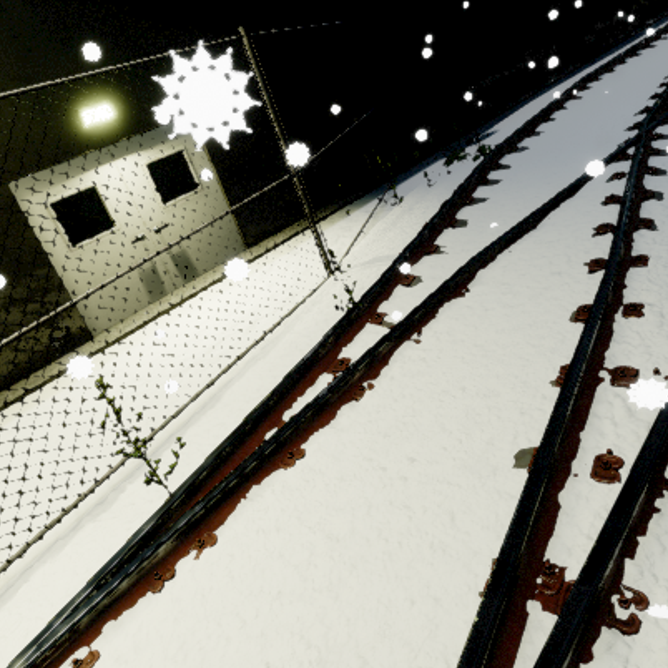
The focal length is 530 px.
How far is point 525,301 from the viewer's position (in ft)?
14.7

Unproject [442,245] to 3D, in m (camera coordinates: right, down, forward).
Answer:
(1.25, -1.05, 6.09)

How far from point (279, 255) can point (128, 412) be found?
159 inches

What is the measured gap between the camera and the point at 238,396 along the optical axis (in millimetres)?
4827

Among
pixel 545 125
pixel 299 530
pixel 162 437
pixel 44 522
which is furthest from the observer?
pixel 545 125

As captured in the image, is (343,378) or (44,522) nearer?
(343,378)

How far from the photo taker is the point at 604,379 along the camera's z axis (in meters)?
3.38

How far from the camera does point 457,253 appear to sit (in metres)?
5.79

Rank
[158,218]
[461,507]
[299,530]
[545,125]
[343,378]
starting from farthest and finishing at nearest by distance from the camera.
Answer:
[545,125] → [158,218] → [343,378] → [299,530] → [461,507]

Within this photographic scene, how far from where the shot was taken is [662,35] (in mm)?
14816

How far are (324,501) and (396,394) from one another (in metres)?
1.01

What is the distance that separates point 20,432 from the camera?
609cm

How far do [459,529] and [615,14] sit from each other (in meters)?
21.1

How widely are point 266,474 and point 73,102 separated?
252 inches

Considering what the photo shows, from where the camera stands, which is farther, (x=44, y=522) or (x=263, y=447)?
(x=44, y=522)

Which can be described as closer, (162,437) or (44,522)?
(44,522)

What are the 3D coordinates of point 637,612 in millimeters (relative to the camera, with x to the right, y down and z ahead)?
(1179, 1068, 2243)

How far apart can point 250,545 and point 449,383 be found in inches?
68.0

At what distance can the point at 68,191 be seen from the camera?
7.41 metres

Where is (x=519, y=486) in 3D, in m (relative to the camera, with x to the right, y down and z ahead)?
(0.97, 0.78, 2.93)

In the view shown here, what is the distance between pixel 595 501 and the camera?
8.86ft

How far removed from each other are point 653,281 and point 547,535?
2453mm

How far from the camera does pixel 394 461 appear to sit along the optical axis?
3.43 metres
